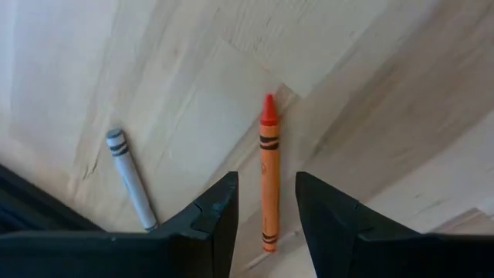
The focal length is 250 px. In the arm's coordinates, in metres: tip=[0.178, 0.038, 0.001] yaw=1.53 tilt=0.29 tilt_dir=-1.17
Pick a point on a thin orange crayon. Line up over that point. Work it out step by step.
Thin orange crayon: at (267, 172)
Where the gripper would land: (275, 173)
Error right in the picture ≈ -0.004 m
Error up in the picture ≈ 0.000 m
Picture right, in the arm's axes = (cos(yaw), sin(yaw)) = (cos(1.53), sin(1.53)) = (0.041, 0.999)
Picture up, in the arm's axes = (-sin(yaw), cos(yaw)) = (-0.999, 0.041)
Move = error right × picture right + error up × picture up = -0.004 × (0.041, 0.999) + 0.000 × (-0.999, 0.041) = (0.000, -0.004) m
New position = tip + move = (0.178, 0.038) + (0.000, -0.004) = (0.178, 0.034) m
Distance to move = √(0.000² + (-0.004)²) = 0.004 m
Lined up before the move (within 0.02 m)? 0.004 < 0.02, so yes
